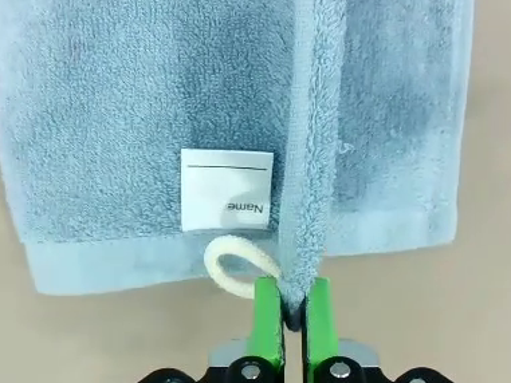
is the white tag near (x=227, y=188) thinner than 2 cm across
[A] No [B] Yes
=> [A]
